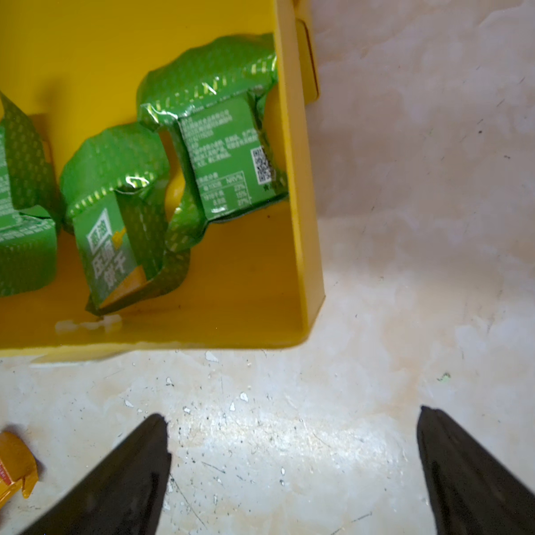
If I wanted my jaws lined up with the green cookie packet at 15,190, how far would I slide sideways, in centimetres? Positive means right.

-12.9

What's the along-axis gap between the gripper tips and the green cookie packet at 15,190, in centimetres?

7.1

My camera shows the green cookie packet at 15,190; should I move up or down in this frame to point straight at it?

up

